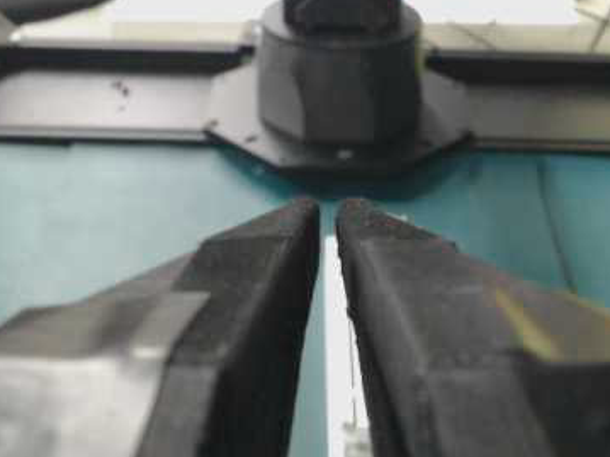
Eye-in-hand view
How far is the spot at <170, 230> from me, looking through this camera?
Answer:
About 0.698 meters.
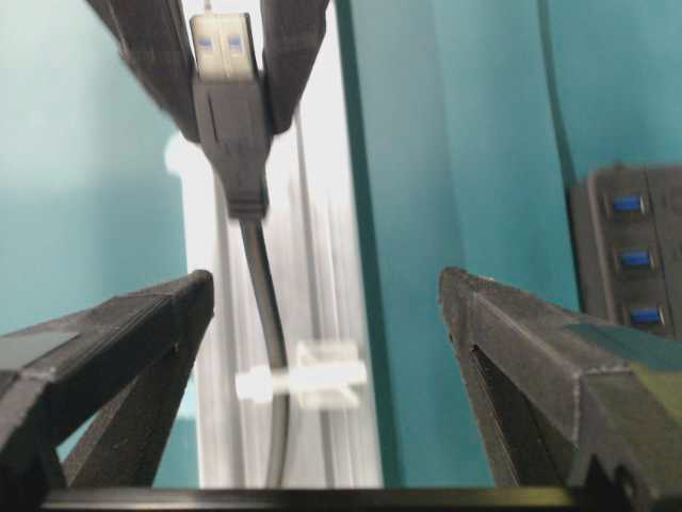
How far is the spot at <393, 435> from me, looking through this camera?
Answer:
About 0.255 meters.
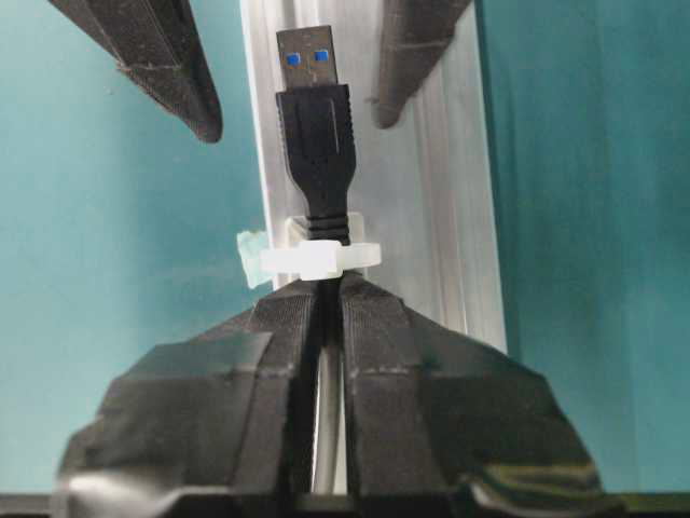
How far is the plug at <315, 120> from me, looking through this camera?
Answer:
About 0.153 meters.
